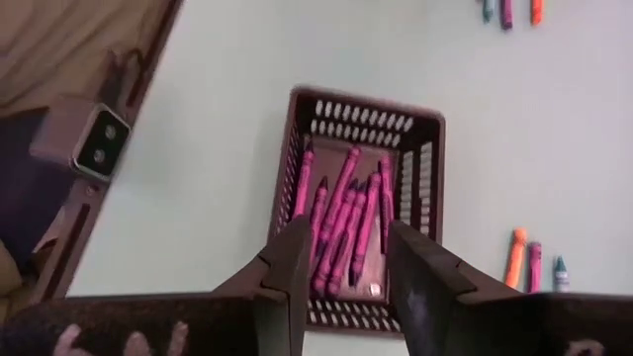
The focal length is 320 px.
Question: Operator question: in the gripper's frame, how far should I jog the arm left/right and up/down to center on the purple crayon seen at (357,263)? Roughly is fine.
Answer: Right by 16 millimeters, down by 87 millimeters.

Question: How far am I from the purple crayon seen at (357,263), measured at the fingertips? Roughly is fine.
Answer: Approximately 141 millimeters.

